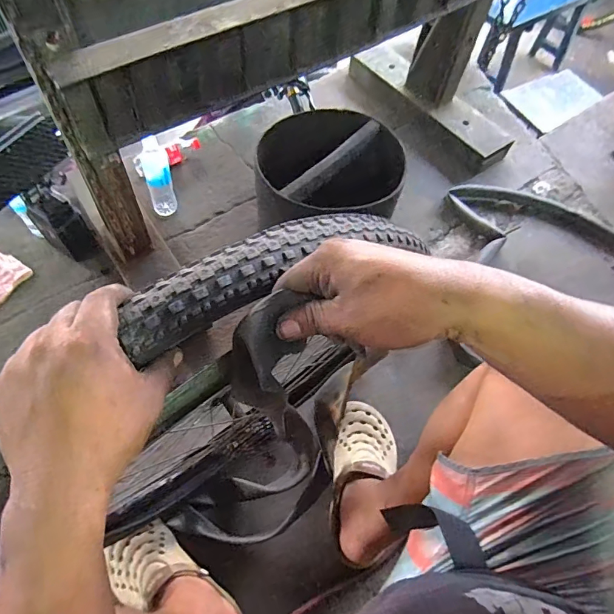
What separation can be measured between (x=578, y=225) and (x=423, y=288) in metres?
1.14

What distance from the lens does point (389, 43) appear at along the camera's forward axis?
1.48 m

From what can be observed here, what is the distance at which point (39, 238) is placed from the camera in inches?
41.79

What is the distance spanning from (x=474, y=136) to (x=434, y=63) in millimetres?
230

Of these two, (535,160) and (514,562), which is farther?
(535,160)

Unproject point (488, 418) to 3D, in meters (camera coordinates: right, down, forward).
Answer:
(0.215, 0.134, 0.540)

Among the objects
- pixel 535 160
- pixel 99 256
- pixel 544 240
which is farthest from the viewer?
pixel 535 160

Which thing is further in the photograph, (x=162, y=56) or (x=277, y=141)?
(x=277, y=141)

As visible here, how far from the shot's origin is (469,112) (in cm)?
132.6

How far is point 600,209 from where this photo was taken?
1.27m

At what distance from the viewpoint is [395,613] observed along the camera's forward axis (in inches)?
13.95

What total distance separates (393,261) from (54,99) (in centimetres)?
59.0

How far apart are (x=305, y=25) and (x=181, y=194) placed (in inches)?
22.09

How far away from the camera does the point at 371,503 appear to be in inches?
27.27

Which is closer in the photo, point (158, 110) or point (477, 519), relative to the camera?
point (477, 519)

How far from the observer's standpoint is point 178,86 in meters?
0.70

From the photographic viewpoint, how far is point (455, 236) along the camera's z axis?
1.18 meters

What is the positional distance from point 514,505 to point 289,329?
0.34 meters

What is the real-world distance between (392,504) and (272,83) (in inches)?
29.38

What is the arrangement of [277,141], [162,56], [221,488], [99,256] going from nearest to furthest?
[162,56] → [221,488] → [277,141] → [99,256]

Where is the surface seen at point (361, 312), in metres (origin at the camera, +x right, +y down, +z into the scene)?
(0.034, 0.004, 0.290)

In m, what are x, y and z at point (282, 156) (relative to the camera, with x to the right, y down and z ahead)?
(-0.052, -0.302, 0.889)

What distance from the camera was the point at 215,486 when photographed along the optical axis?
78.9cm
